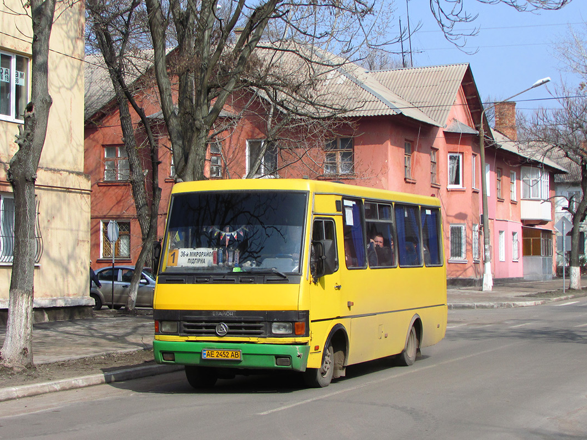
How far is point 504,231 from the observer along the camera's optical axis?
145 ft

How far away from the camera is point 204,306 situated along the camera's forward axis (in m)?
9.24

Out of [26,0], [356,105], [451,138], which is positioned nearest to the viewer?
[26,0]

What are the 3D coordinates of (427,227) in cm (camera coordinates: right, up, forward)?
(233, -13, 1332)

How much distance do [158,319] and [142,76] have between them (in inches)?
474

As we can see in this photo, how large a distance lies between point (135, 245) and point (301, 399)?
88.7 feet

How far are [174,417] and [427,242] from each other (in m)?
6.64

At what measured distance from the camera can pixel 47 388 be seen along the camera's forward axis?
9945 millimetres

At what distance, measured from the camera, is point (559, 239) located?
32.6m

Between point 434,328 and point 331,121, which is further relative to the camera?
point 331,121

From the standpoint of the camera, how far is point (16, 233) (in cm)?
1096

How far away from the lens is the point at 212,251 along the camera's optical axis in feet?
31.3

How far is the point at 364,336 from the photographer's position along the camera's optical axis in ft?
35.2

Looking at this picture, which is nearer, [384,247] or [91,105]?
[384,247]

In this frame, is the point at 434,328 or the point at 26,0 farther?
the point at 26,0

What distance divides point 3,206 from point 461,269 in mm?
25086

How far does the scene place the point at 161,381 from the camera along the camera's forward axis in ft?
36.7

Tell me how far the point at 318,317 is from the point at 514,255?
3827 centimetres

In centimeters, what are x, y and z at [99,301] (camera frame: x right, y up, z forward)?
(-635, -266, 2477)

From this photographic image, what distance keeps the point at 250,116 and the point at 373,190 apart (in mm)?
22191

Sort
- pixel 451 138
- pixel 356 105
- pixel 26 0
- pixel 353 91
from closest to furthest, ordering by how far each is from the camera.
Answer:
pixel 26 0 → pixel 353 91 → pixel 356 105 → pixel 451 138

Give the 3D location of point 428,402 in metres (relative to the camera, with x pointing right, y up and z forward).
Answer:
(1.54, -2.08, 8.73)

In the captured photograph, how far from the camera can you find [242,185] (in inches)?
387
